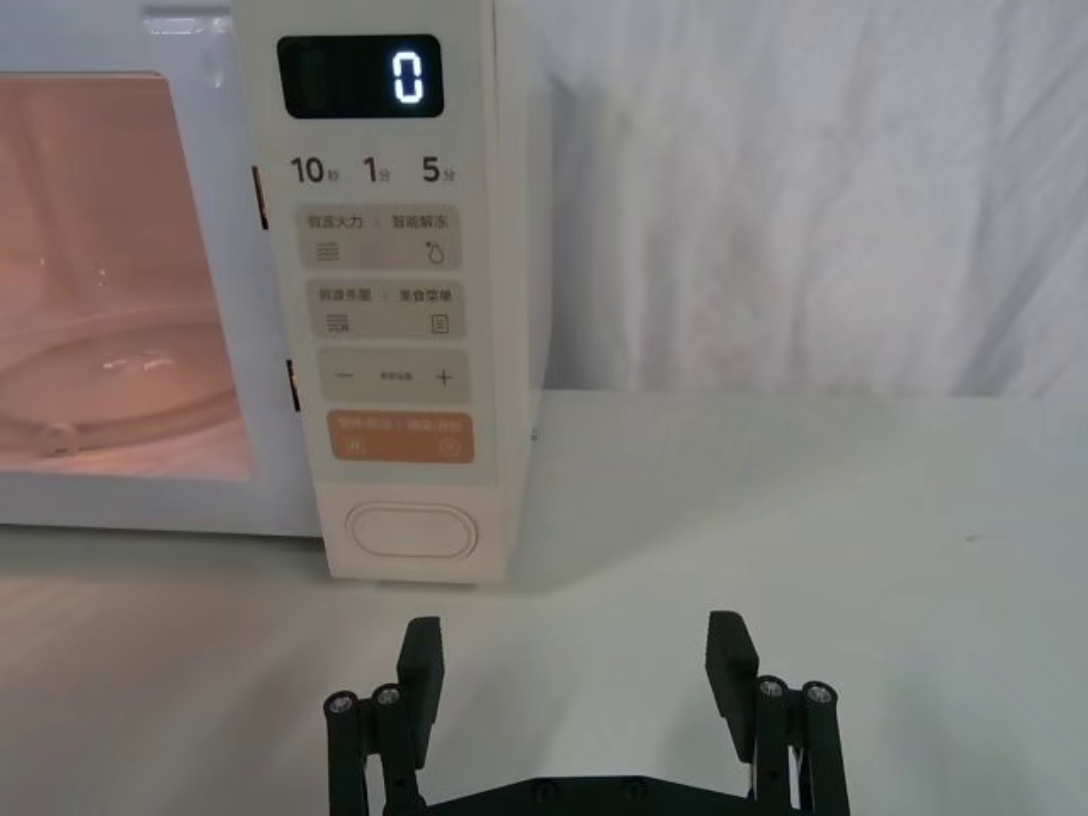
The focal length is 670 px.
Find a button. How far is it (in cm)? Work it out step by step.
Pixel: (391, 531)
Edge pixels: (347, 531), (476, 531)
Span in pixels = 476 - 347 = 129 px
Actual span: about 5.7 cm
Distance from the camera = focal length * actual span / span in pixels = 670 * 5.7 / 129 = 29.6 cm
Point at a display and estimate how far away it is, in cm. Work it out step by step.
Pixel: (337, 77)
Edge pixels: (283, 78), (441, 76)
Span in pixels = sqrt((441 - 283)^2 + (78 - 76)^2) = 158 px
Actual span: about 5.2 cm
Distance from the camera = focal length * actual span / span in pixels = 670 * 5.2 / 158 = 22.1 cm
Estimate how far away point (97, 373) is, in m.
0.432
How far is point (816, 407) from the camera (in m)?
0.497
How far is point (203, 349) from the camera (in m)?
0.467
